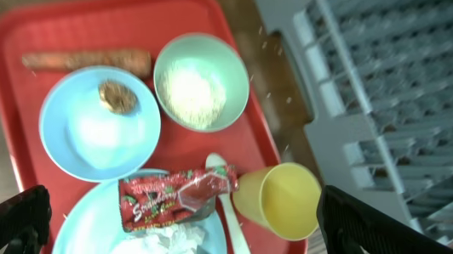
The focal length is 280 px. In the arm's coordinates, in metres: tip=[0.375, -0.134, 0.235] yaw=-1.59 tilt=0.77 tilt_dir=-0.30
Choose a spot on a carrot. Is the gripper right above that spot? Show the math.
Carrot: at (131, 59)
Spot straight below the gripper: (131, 185)
Error right in the picture ≈ -0.010 m
Error up in the picture ≈ 0.140 m
Picture right, in the arm's axes = (cos(yaw), sin(yaw)) = (cos(-1.59), sin(-1.59)) = (-0.019, -1.000)
Picture up, in the arm's axes = (-sin(yaw), cos(yaw)) = (1.000, -0.019)
Move = error right × picture right + error up × picture up = -0.010 × (-0.019, -1.000) + 0.140 × (1.000, -0.019) = (0.140, 0.007) m
New position = tip + move = (0.375, -0.134) + (0.140, 0.007) = (0.515, -0.127) m
Length of the move = √(0.140² + 0.007²) = 0.140 m
Lined up (within 0.02 m)? 0.140 ≥ 0.02, so no
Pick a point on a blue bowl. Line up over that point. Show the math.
Blue bowl: at (99, 143)
Spot straight below the gripper: (131, 185)
Error right in the picture ≈ -0.038 m
Error up in the picture ≈ 0.046 m
Picture right, in the arm's axes = (cos(yaw), sin(yaw)) = (cos(-1.59), sin(-1.59)) = (-0.019, -1.000)
Picture up, in the arm's axes = (-sin(yaw), cos(yaw)) = (1.000, -0.019)
Move = error right × picture right + error up × picture up = -0.038 × (-0.019, -1.000) + 0.046 × (1.000, -0.019) = (0.047, 0.037) m
New position = tip + move = (0.375, -0.134) + (0.047, 0.037) = (0.422, -0.097) m
Length of the move = √(0.047² + 0.037²) = 0.060 m
Lined up already (within 0.02 m)? 0.060 ≥ 0.02, so no
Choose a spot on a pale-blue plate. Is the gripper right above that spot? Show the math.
Pale-blue plate: at (92, 233)
Spot straight below the gripper: (131, 185)
Error right in the picture ≈ -0.037 m
Error up in the picture ≈ -0.051 m
Picture right, in the arm's axes = (cos(yaw), sin(yaw)) = (cos(-1.59), sin(-1.59)) = (-0.019, -1.000)
Picture up, in the arm's axes = (-sin(yaw), cos(yaw)) = (1.000, -0.019)
Move = error right × picture right + error up × picture up = -0.037 × (-0.019, -1.000) + (-0.051) × (1.000, -0.019) = (-0.050, 0.038) m
New position = tip + move = (0.375, -0.134) + (-0.050, 0.038) = (0.325, -0.096) m
Length of the move = √((-0.050)² + 0.038²) = 0.063 m
Lined up (within 0.02 m)? 0.063 ≥ 0.02, so no
